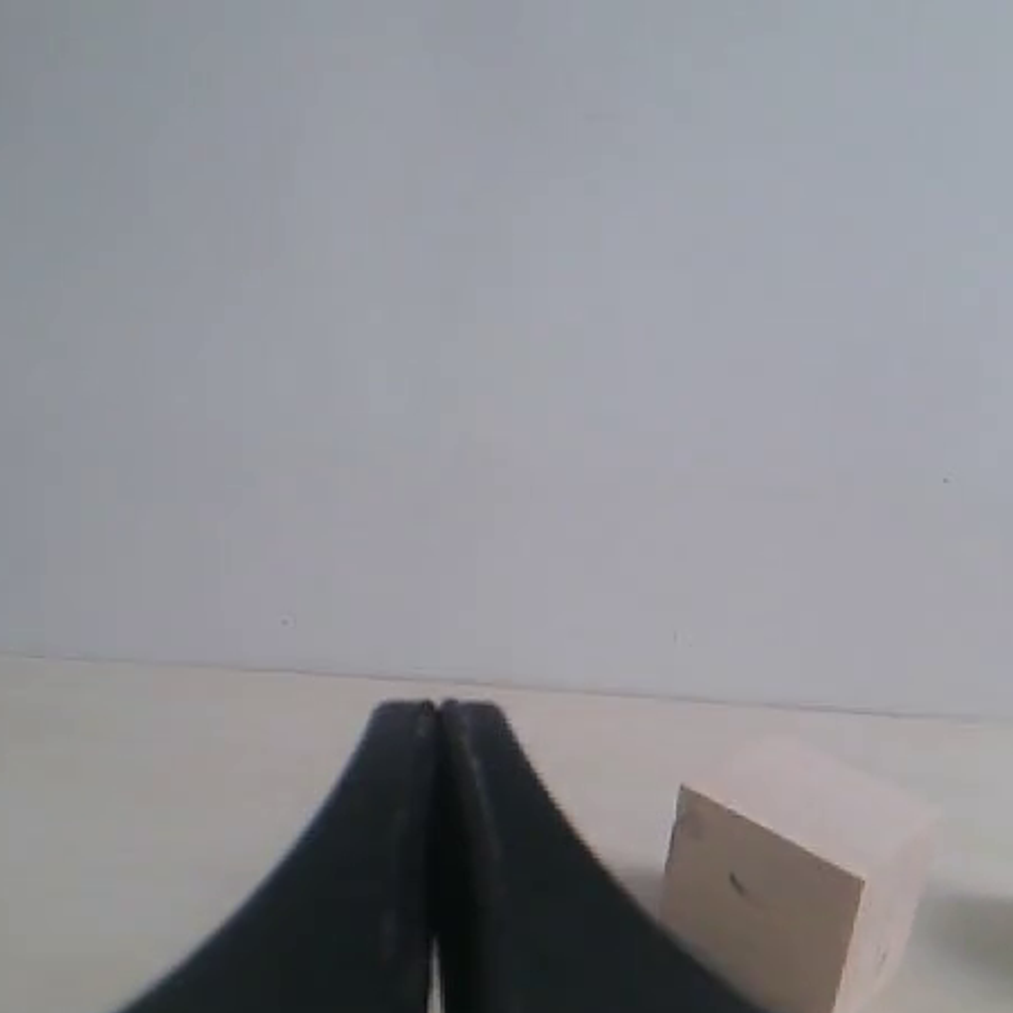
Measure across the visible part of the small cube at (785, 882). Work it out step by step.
True size ≈ 10.9 cm
Endpoints: (672, 832), (908, 937)
Apparent size = √((908 − 672)² + (937 − 832)²) = 258 px
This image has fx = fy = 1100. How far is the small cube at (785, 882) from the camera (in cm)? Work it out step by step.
Depth = focal length × true size / apparent size = 1100 × 10.9 / 258 = 46.5 cm
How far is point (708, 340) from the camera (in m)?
0.652
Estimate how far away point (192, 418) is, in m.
0.653
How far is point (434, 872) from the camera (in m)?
0.096
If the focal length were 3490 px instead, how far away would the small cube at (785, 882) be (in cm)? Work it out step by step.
Depth = focal length × true size / apparent size = 3490 × 10.9 / 258 = 147.4 cm
